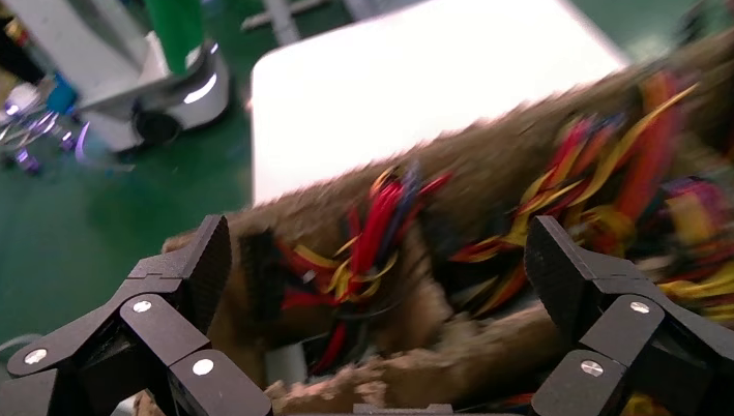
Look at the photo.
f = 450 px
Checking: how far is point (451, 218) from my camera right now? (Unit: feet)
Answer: Around 0.9 ft.
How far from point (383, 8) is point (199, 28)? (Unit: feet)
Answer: Around 1.8 ft.
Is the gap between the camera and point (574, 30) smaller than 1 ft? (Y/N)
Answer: N.
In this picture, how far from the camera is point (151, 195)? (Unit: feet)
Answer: Around 5.9 ft.
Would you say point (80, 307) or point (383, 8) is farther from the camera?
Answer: Point (80, 307).
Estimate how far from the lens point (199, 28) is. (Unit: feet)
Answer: Around 4.3 ft.
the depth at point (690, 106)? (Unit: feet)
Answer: Around 0.9 ft.
